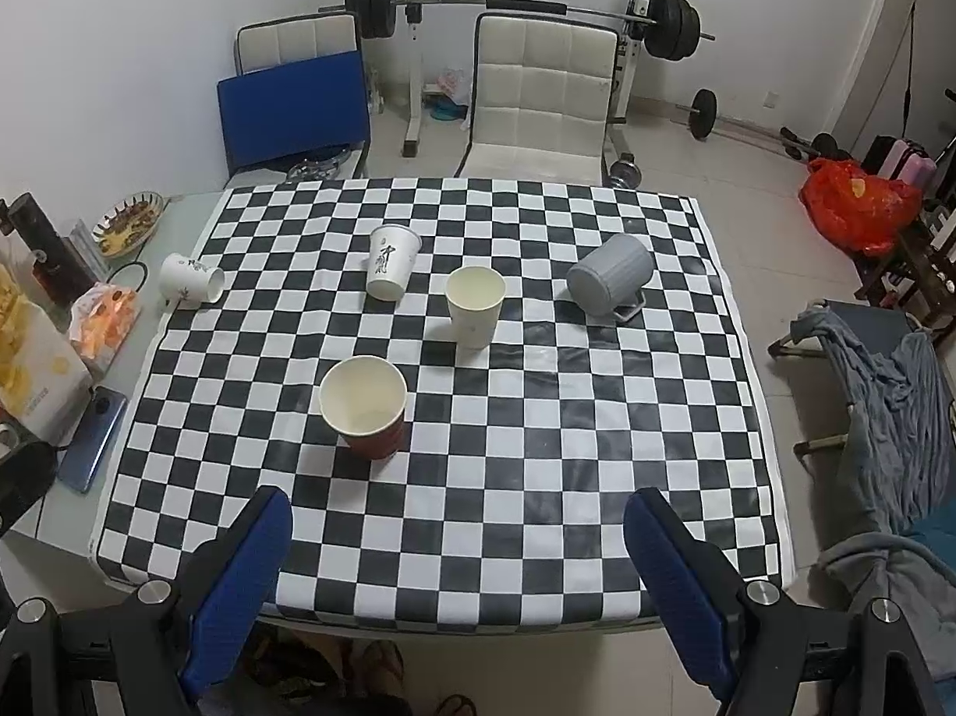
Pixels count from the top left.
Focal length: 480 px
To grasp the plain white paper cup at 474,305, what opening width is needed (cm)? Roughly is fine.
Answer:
6 cm
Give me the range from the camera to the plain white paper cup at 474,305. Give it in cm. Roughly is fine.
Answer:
55 cm
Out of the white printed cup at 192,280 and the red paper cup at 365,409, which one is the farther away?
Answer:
the white printed cup
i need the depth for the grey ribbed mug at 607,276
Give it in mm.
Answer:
596 mm
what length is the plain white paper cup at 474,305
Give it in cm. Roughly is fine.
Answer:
11 cm
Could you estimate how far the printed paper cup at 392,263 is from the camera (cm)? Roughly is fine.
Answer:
63 cm
